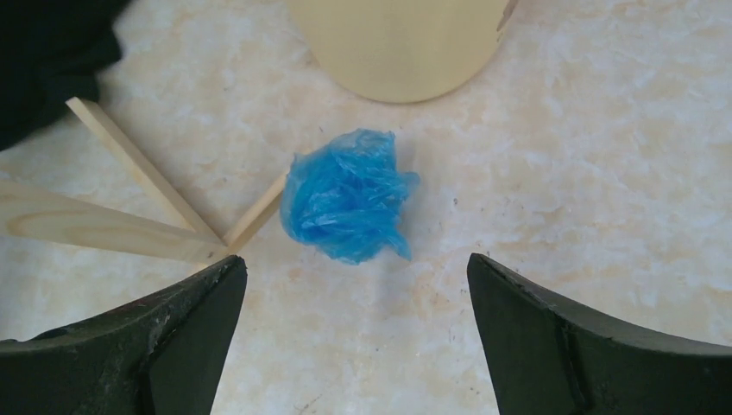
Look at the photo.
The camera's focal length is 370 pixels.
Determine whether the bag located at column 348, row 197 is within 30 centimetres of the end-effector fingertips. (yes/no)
yes
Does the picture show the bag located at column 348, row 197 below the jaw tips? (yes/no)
no
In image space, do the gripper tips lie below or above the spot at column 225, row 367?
above
